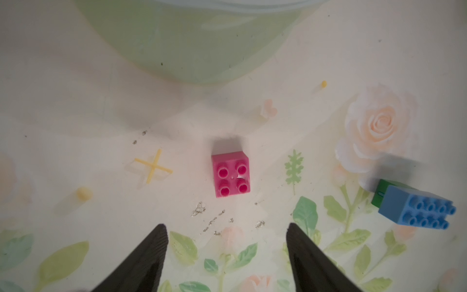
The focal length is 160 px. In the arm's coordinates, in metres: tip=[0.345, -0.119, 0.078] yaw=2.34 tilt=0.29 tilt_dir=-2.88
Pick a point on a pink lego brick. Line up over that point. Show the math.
Pink lego brick: at (231, 174)
Going straight down, the gripper lands at: (220, 191)
Offset right in the image ≈ 0.010 m
Offset up in the image ≈ 0.013 m
Image right, in the arm's axes = (cos(yaw), sin(yaw)) = (cos(2.34), sin(2.34)) = (-0.696, 0.718)
Image up, in the arm's axes = (-sin(yaw), cos(yaw)) = (-0.718, -0.696)
Move = offset right × image right + offset up × image up = 0.010 × (-0.696, 0.718) + 0.013 × (-0.718, -0.696) = (-0.016, -0.002) m
Target = tip + move = (0.345, -0.119) + (-0.016, -0.002) = (0.329, -0.121) m
Distance to move = √((-0.016)² + (-0.002)²) = 0.016 m
Lined up before moving (within 0.02 m)? 0.016 < 0.02, so yes
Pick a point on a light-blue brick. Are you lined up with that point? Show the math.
Light-blue brick: at (414, 207)
Going straight down, the gripper lands at: (220, 191)
Offset right in the image ≈ 0.189 m
Offset up in the image ≈ -0.025 m
Image right, in the arm's axes = (cos(yaw), sin(yaw)) = (cos(2.34), sin(2.34)) = (-0.696, 0.718)
Image up, in the arm's axes = (-sin(yaw), cos(yaw)) = (-0.718, -0.696)
Move = offset right × image right + offset up × image up = 0.189 × (-0.696, 0.718) + (-0.025) × (-0.718, -0.696) = (-0.114, 0.153) m
Target = tip + move = (0.345, -0.119) + (-0.114, 0.153) = (0.231, 0.034) m
Distance to move = √((-0.114)² + 0.153²) = 0.191 m
Lined up (within 0.02 m)? 0.191 ≥ 0.02, so no
